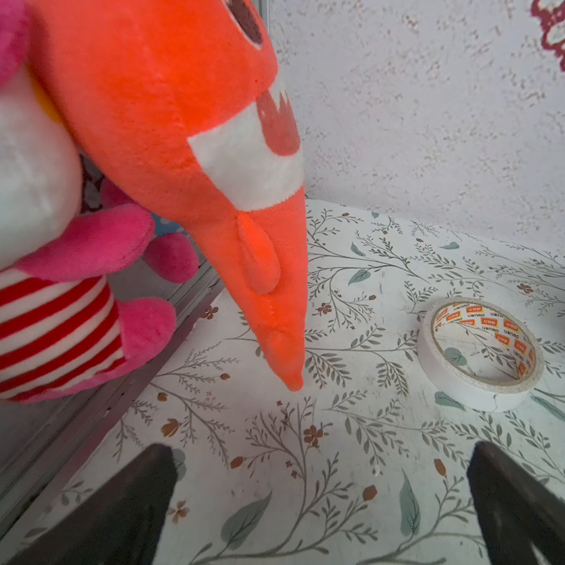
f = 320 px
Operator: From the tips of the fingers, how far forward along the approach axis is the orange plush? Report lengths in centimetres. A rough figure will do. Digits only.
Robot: 5
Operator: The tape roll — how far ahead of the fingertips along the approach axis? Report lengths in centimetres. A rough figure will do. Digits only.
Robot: 15
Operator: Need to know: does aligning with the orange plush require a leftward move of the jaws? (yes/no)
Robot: Yes.
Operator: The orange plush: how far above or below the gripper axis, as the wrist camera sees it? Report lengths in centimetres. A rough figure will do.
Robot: 8 up
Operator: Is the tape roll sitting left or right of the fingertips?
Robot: right
